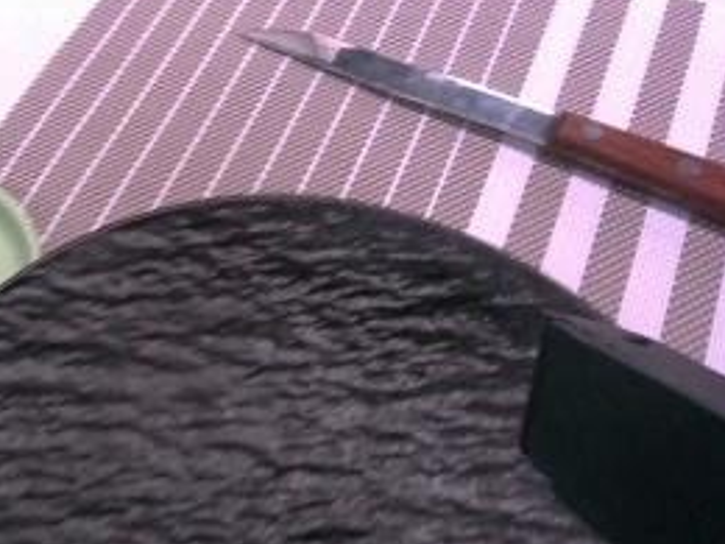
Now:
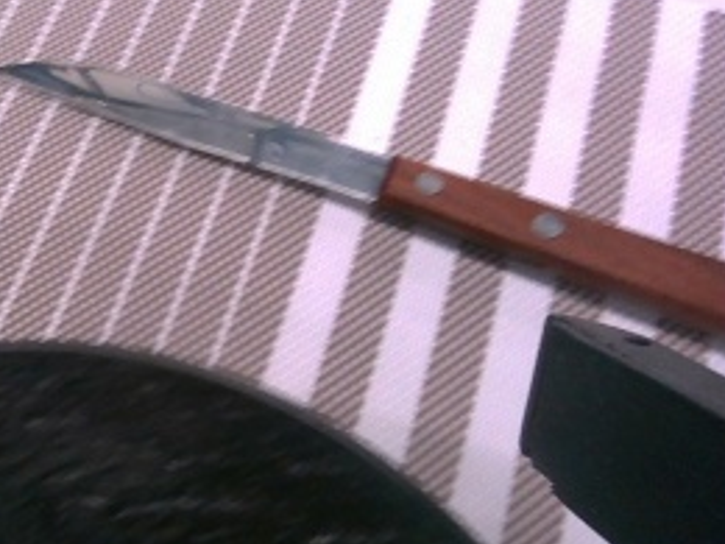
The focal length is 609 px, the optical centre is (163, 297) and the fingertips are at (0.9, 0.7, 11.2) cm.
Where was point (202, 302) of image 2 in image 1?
[406, 205]
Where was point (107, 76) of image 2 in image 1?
[330, 43]
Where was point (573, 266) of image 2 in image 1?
[710, 199]
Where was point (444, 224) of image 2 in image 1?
[601, 165]
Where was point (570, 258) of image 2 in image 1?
[709, 192]
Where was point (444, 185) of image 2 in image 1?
[604, 133]
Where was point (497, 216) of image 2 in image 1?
[648, 158]
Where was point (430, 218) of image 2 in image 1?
[589, 161]
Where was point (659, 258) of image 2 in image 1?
out of view
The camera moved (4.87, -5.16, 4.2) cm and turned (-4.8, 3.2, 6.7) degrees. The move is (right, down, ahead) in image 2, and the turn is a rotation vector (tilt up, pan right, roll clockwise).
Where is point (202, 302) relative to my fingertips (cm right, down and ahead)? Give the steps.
Match in image 1: (406, 205)
Lens distortion: small
Without the rotation = (406, 205) rotated by (4.8, -3.2, -6.7) degrees = (356, 129)
Disparity in y = 129 − 302 = -173 px
Pixels from centre = 129 − 297 = -168 px
Depth = (focal length × move down − pixels from centre × move ahead) / disparity = (609 × (-5.16) − (-168) × 4.2) / (-173) = (-3142.44 − (-705.6)) / (-173) = -2436.84 / (-173) = 14.1 cm
Right of the camera = (x − centre x) × depth / focal length = (202 − 163) × 14.1 / 609 = 0.9 cm
Down from the camera = (y − centre y) × depth / focal length = (302 − 297) × 14.1 / 609 = 0.1 cm
Offset = (right, down, depth) − fingertips = (0.9, 0.1, 14.1) − (0.9, 0.7, 11.2) = (0.0, -0.6, 2.9) cm
Between the fingers? no
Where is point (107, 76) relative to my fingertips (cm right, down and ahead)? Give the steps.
Match in image 1: (330, 43)
Lens distortion: small
Without the rotation = (330, 43) rotated by (4.8, -3.2, -6.7) degrees = (266, -32)
Disparity in x = 266 − 107 = 159 px
Pixels from centre = 266 − 163 = 103 px
Depth = (focal length × move right − pixels from centre × move ahead) / disparity = (609 × 4.87 − 103 × 4.2) / 159 = (2965.83 − 432.6) / 159 = 2533.23 / 159 = 15.9 cm
Right of the camera = (x − centre x) × depth / focal length = (107 − 163) × 15.9 / 609 = -1.5 cm
Down from the camera = (y − centre y) × depth / focal length = (76 − 297) × 15.9 / 609 = -5.8 cm
Offset = (right, down, depth) − fingertips = (-1.5, -5.8, 15.9) − (0.9, 0.7, 11.2) = (-2.4, -6.5, 4.7) cm
Between the fingers? no
